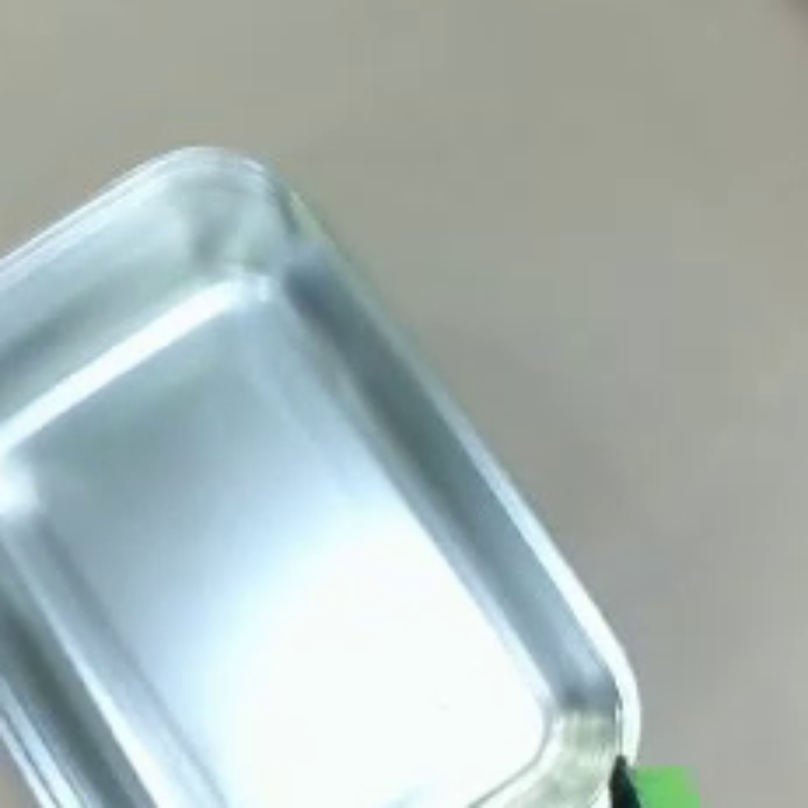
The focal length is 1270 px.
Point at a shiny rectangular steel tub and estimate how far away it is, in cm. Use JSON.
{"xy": [306, 690], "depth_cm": 32.9}
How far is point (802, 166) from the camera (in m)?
0.340
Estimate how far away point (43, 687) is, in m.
0.318
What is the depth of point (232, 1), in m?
0.374
